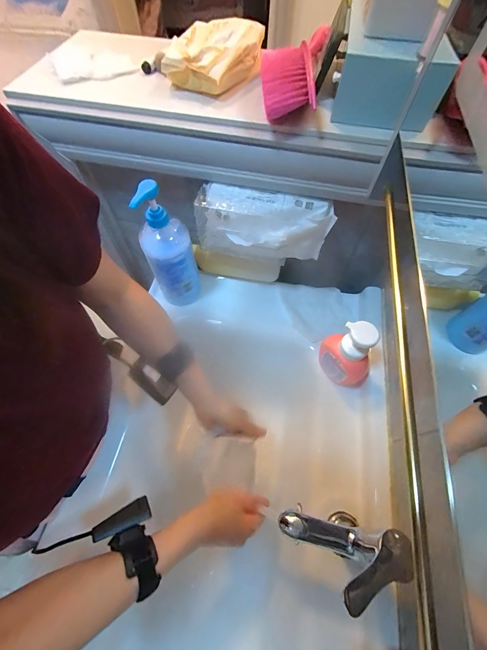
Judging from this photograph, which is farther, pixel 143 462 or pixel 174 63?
pixel 143 462

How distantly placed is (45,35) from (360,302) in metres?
2.183

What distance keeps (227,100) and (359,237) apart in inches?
13.03

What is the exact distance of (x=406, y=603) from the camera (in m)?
0.371

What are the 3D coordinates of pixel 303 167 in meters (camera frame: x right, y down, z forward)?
(0.094, -0.245, 0.446)

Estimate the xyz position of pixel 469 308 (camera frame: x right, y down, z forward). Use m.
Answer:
(0.448, -0.032, 0.566)

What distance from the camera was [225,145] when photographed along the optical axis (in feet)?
1.467

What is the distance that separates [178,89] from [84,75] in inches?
6.58

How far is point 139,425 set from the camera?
539mm

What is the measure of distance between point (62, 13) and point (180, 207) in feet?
6.098

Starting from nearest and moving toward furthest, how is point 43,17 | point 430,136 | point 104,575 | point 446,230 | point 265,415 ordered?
point 104,575
point 430,136
point 446,230
point 265,415
point 43,17

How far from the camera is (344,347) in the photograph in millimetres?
473

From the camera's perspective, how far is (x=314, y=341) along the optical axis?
594mm

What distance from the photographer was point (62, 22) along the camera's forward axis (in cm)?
152.1

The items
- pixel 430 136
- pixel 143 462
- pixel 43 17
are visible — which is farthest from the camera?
pixel 43 17

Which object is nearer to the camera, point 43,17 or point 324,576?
point 324,576

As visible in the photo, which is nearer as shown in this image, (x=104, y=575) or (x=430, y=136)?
(x=104, y=575)

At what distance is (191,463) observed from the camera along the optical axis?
0.528 metres

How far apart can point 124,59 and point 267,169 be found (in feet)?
1.126

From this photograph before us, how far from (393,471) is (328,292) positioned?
36.2cm

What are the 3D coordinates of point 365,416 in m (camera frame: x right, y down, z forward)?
(0.213, 0.159, 0.499)

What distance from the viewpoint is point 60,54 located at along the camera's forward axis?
19.40 inches

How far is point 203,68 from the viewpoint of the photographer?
16.93 inches
